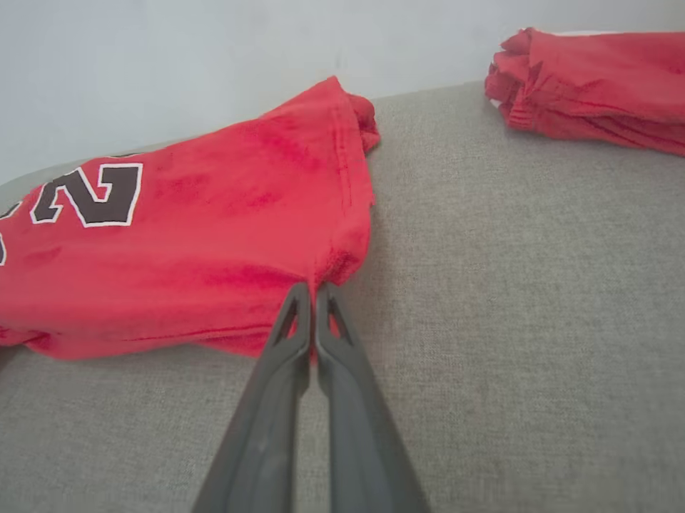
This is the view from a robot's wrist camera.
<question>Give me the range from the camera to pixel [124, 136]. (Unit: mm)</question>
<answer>Somewhere near 605 mm.</answer>
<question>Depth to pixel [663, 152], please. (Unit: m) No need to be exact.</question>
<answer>The camera is 0.20 m from pixel [663, 152].</answer>
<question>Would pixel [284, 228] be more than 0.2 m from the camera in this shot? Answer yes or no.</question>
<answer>No</answer>
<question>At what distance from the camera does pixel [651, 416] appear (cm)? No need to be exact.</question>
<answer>Somewhere near 12 cm.</answer>
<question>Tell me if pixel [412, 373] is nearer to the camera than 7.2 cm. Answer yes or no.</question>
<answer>No</answer>
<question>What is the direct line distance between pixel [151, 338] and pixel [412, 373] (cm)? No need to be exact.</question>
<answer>That's roughly 12 cm.</answer>
